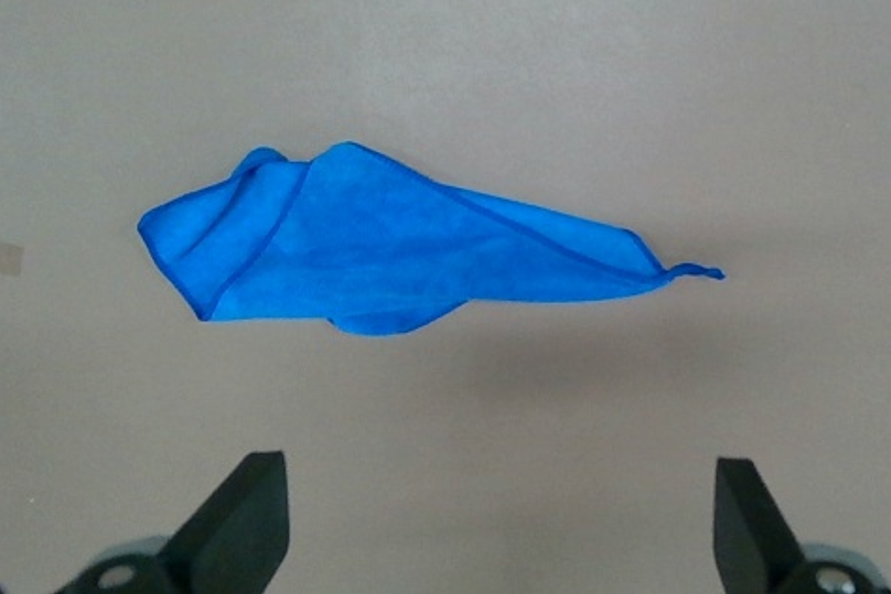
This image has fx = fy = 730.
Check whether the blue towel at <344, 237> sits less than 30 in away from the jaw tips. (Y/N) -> Y
